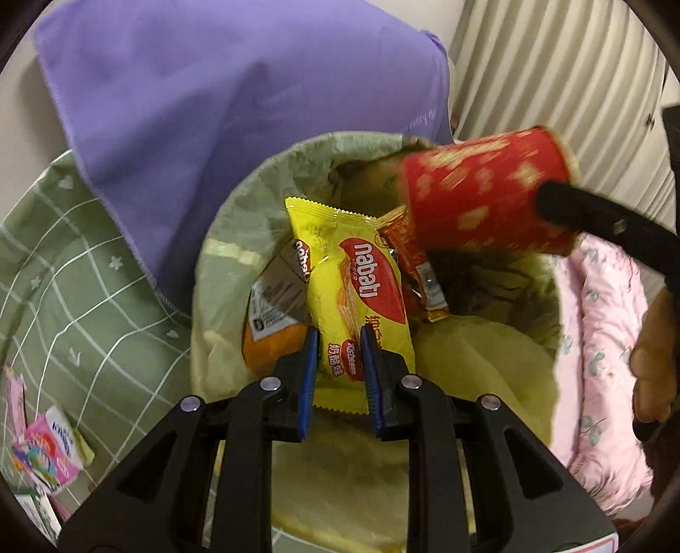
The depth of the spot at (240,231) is 131 millimetres.
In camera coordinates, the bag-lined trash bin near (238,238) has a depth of 129 millimetres.
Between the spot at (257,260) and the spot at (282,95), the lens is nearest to the spot at (257,260).
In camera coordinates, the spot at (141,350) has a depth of 151 millimetres.
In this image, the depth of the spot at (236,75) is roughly 148 millimetres.
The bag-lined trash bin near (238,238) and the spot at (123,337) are 128 millimetres apart.
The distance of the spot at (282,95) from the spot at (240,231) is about 148 millimetres.
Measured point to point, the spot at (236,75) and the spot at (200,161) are 75 millimetres apart.
